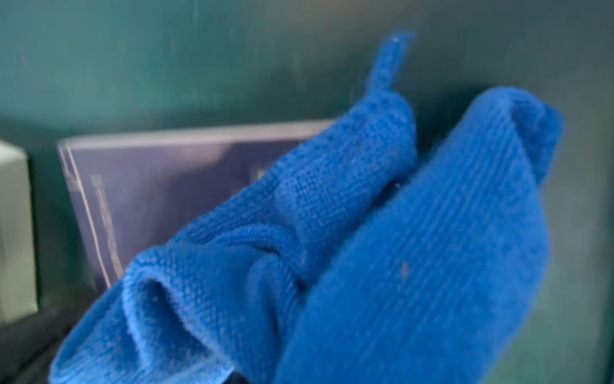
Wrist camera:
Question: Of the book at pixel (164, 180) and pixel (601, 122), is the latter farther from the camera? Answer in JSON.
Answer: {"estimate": false}

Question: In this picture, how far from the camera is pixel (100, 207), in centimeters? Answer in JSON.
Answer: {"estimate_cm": 11.2}

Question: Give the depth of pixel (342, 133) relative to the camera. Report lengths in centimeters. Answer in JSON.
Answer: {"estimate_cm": 7.5}

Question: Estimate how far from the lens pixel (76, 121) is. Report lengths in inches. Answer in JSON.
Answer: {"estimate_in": 4.1}

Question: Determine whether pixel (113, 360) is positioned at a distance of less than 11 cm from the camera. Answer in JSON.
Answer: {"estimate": true}

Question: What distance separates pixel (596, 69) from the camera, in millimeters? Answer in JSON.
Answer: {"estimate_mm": 78}

